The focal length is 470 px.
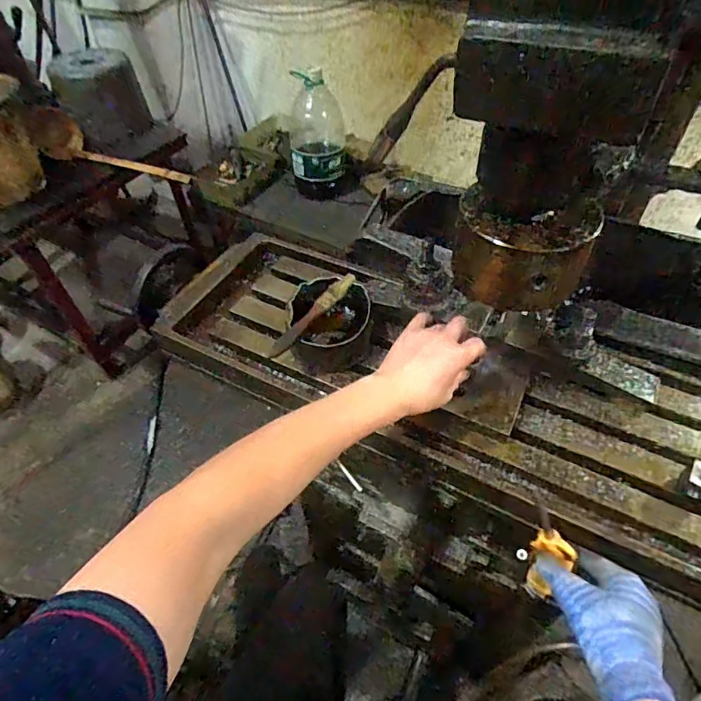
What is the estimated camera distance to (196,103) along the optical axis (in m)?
2.034

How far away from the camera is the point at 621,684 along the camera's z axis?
34.9cm

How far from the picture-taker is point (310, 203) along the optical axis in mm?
1648

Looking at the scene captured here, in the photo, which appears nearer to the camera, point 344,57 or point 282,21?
point 344,57

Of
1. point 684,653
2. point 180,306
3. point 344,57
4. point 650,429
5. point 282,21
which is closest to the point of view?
point 650,429

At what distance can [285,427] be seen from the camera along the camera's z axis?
35.9 centimetres

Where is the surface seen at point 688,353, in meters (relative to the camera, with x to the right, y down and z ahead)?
(0.393, 0.004, 0.550)

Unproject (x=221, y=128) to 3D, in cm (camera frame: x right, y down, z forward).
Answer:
(-59.3, -102.1, 217.8)

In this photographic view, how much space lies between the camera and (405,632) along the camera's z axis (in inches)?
24.20

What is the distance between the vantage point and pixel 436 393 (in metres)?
0.454

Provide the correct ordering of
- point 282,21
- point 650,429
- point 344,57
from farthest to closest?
point 282,21 → point 344,57 → point 650,429

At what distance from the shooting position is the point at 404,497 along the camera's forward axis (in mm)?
628

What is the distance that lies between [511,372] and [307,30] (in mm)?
1856

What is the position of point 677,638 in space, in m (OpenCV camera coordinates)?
(0.759, 0.668, 1.097)

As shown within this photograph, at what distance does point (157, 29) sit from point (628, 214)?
183.7 centimetres

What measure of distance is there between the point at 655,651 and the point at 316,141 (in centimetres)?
153.8

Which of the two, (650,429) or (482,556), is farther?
(482,556)

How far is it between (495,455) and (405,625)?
283 mm

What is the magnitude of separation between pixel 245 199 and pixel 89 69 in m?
0.557

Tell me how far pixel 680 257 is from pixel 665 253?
0.021 meters

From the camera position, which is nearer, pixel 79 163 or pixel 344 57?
pixel 79 163

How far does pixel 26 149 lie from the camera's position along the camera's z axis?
1.208 m

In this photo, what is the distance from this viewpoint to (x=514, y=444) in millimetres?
508
